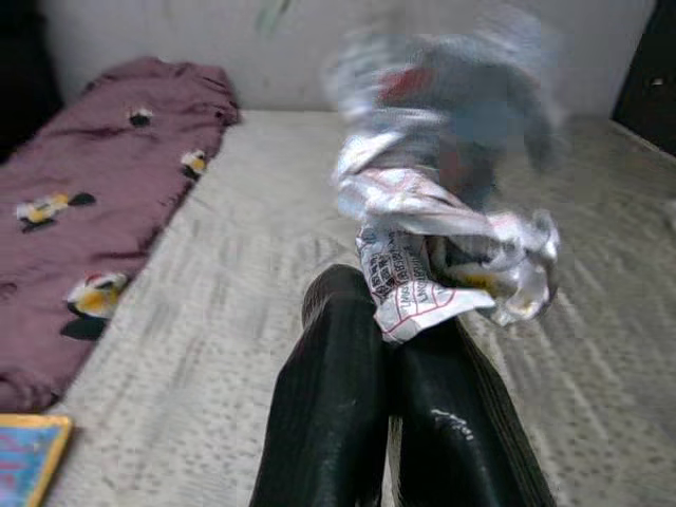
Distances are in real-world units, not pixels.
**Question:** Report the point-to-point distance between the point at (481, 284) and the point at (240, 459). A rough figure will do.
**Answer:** 0.45 m

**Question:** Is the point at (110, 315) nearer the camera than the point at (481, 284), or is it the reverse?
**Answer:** the point at (481, 284)

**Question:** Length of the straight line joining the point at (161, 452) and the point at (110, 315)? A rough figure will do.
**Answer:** 0.24 m

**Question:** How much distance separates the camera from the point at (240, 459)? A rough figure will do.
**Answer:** 0.45 m

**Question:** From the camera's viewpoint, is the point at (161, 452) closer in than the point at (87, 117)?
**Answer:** yep

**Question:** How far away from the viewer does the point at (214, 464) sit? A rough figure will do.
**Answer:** 0.45 m

